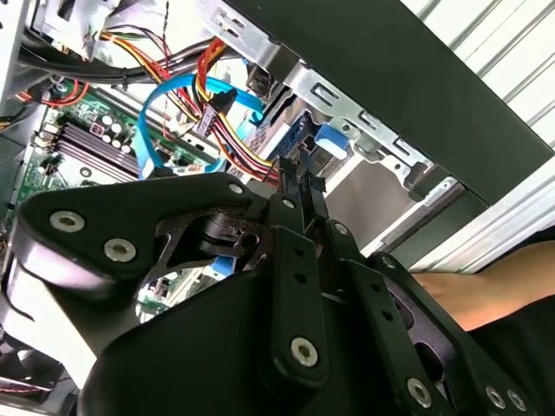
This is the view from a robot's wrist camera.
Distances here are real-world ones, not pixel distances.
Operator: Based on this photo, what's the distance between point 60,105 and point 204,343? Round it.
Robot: The distance from point 60,105 to point 204,343 is 29 cm.
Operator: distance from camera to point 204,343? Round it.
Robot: From where the picture was taken, point 204,343 is about 6 cm away.
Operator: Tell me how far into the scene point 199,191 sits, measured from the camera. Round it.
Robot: Point 199,191 has a depth from the camera of 10 cm.
